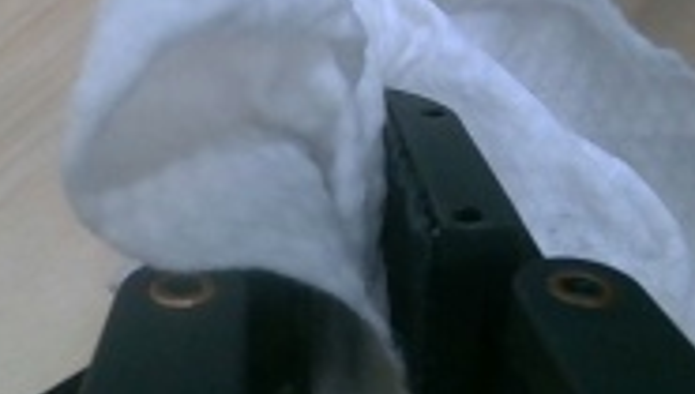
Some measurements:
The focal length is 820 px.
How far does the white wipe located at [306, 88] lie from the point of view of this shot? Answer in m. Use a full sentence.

The white wipe located at [306, 88] has a depth from the camera of 0.082 m.

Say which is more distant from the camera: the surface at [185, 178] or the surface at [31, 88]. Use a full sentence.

Between the surface at [185, 178] and the surface at [31, 88], the more distant from the lens is the surface at [31, 88].

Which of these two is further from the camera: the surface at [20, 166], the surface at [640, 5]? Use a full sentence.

Between the surface at [20, 166] and the surface at [640, 5], the one lying at greater depth is the surface at [640, 5].

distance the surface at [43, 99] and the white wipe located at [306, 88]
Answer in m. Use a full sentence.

The 3D distance between the surface at [43, 99] and the white wipe located at [306, 88] comes to 0.112 m.

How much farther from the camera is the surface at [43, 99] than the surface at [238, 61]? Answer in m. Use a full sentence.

Subtracting the depth of the surface at [238, 61] from that of the surface at [43, 99] gives 0.095 m.

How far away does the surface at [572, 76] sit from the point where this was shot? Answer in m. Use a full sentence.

The image puts the surface at [572, 76] at a depth of 0.140 m.

